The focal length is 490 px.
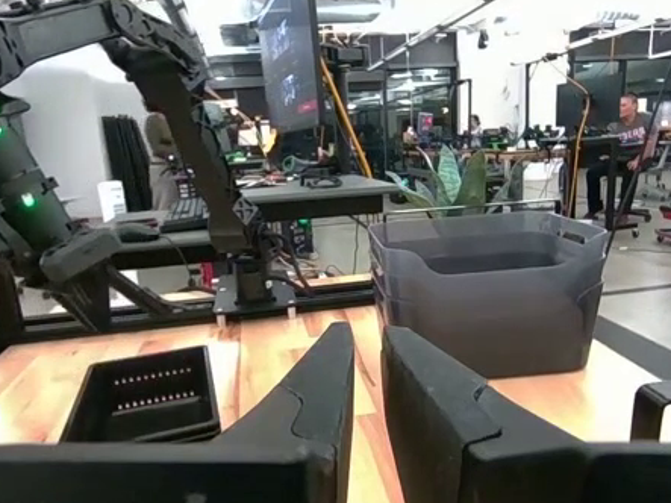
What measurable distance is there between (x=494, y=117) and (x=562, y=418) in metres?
5.192

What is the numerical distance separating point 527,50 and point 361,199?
4664mm

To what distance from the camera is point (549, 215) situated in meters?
0.532

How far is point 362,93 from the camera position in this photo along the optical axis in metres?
4.976

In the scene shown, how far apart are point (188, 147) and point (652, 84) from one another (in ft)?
17.327

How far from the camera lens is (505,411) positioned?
67mm

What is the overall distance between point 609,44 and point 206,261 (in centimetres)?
513.4

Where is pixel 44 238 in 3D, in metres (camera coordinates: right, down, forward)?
(-0.242, -0.011, 0.401)

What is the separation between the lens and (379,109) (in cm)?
498.4

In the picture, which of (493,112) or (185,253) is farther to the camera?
(493,112)

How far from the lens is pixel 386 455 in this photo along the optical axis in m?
0.415

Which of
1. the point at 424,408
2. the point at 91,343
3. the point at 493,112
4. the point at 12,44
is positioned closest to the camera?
the point at 424,408

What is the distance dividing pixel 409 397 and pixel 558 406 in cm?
41.4

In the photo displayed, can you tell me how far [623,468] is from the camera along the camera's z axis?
0.036 m

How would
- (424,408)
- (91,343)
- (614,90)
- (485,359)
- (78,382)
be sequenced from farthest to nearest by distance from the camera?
(614,90)
(91,343)
(78,382)
(485,359)
(424,408)

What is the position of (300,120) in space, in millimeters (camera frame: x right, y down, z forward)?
(-81, -302, 1136)

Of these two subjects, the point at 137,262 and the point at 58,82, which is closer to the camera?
the point at 137,262

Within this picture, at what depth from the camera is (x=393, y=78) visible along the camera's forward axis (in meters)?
5.046

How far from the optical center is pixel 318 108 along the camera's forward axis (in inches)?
40.58

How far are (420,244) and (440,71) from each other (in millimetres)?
4974

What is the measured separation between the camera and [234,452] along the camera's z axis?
0.036 meters

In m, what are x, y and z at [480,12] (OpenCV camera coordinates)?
(1.435, -2.358, 4.892)
